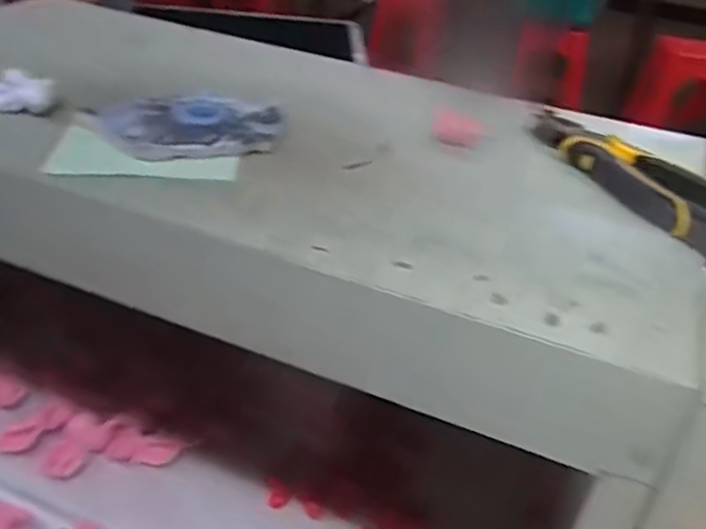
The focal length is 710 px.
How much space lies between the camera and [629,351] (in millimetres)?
282

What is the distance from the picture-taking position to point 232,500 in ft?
1.767

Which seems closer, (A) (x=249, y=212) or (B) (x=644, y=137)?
(A) (x=249, y=212)

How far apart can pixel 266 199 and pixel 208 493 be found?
0.286 m

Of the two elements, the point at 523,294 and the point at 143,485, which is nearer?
the point at 523,294

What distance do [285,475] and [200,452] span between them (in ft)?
0.235

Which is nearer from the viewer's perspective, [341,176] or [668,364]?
[668,364]

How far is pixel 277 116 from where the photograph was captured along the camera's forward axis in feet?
1.486

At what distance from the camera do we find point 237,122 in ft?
1.391

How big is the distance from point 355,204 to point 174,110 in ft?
0.434

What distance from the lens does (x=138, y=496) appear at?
1.805 feet

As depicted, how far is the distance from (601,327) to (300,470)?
33.8cm

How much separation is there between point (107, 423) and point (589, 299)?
0.425 metres

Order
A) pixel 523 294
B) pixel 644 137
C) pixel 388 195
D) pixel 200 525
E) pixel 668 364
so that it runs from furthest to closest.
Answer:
pixel 200 525
pixel 644 137
pixel 388 195
pixel 523 294
pixel 668 364

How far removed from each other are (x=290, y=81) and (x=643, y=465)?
1.782ft

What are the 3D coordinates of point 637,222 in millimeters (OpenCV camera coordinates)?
(150, -22, 368)

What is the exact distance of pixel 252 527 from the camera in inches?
20.56

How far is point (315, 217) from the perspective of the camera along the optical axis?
14.46 inches

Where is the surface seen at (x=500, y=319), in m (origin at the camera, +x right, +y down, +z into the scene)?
(0.062, 0.023, 0.297)

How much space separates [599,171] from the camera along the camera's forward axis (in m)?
0.409

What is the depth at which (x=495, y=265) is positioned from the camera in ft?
1.069

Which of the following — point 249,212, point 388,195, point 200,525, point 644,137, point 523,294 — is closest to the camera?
point 523,294

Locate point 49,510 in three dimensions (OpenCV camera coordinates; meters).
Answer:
(-0.225, 0.182, 0.532)
